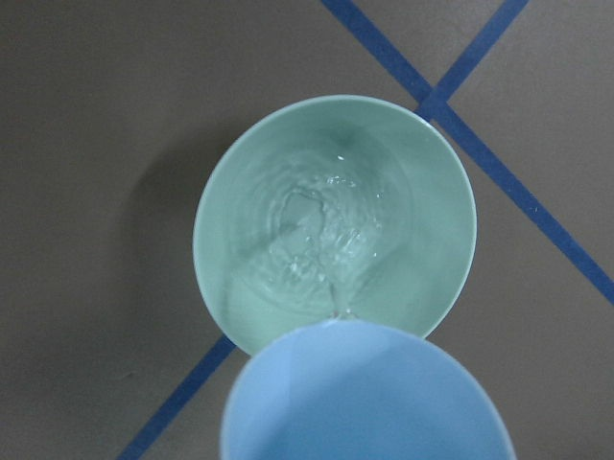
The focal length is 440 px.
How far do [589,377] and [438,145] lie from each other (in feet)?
0.69

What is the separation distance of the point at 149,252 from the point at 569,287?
235 millimetres

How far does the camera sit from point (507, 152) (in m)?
0.23

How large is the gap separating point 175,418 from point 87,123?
15.4 cm

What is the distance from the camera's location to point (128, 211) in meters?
0.20

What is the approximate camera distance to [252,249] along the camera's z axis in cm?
21.2

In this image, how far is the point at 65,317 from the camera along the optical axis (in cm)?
20.9

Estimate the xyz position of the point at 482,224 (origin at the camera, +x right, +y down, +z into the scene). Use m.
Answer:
(0.094, -0.002, 0.238)

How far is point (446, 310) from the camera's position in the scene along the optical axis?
19.6 centimetres

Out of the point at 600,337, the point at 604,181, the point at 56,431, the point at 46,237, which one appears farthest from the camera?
the point at 600,337

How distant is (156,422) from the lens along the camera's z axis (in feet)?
0.76

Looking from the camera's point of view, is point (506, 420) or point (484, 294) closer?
point (484, 294)

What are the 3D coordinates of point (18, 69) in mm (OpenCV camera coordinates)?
(-117, -65, 179)

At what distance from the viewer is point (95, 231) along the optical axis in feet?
0.66

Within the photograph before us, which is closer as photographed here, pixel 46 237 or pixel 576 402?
pixel 46 237

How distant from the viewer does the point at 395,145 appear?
0.19m

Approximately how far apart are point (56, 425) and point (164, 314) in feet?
0.26

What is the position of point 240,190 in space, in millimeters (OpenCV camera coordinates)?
(-30, -17, 200)

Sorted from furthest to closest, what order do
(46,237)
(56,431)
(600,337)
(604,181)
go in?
(600,337) > (604,181) > (56,431) > (46,237)

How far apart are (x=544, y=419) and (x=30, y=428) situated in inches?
11.76

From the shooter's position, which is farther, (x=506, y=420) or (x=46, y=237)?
(x=506, y=420)

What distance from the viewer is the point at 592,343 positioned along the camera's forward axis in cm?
27.5

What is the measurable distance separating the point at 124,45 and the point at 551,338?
0.912 ft
